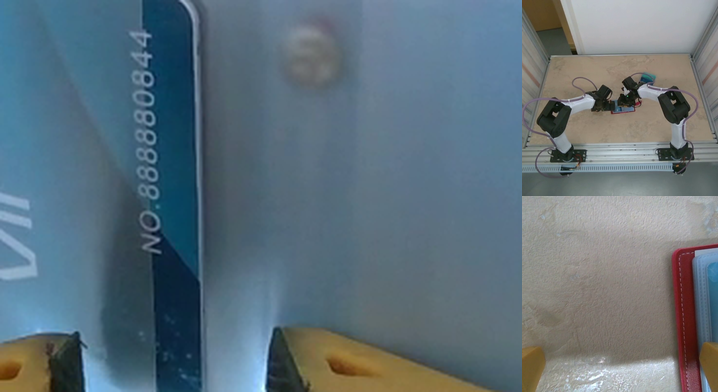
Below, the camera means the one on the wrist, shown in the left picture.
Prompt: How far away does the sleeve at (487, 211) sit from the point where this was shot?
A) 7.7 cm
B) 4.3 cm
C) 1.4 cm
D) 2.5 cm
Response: A) 7.7 cm

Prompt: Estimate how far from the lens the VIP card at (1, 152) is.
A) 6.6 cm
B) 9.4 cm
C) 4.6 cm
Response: B) 9.4 cm

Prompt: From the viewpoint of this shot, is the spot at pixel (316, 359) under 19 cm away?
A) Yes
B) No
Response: A) Yes

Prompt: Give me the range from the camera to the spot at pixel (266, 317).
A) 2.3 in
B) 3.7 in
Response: B) 3.7 in

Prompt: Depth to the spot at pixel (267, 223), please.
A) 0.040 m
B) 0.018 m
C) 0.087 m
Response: C) 0.087 m

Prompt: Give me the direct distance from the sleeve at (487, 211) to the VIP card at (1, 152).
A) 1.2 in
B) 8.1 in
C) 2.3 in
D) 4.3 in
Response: C) 2.3 in

